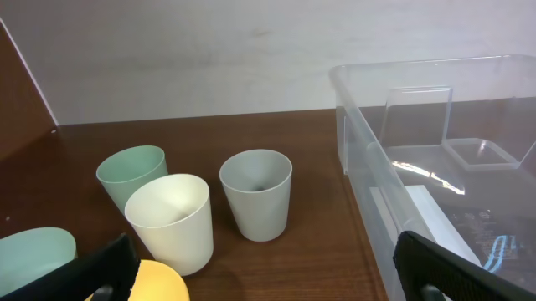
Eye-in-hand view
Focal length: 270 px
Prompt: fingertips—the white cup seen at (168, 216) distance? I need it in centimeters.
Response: 23.8 centimeters from the fingertips.

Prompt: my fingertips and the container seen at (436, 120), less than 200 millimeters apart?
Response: no

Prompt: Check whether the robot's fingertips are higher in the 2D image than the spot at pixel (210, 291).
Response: Yes.

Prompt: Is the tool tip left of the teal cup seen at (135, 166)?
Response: no

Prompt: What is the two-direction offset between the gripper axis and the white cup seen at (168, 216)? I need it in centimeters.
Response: You'd move 11.1 centimeters left and 12.6 centimeters down.

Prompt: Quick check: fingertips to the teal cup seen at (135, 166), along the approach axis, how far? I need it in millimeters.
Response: Around 238 millimeters forward.

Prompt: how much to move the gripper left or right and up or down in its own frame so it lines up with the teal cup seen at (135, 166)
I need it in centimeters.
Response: You'd move 17.4 centimeters left and 10.2 centimeters down.

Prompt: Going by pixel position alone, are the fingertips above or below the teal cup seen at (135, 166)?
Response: The fingertips appear below the teal cup seen at (135, 166) in the picture.

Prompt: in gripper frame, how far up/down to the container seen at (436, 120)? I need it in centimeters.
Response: Move 7.3 centimeters down.

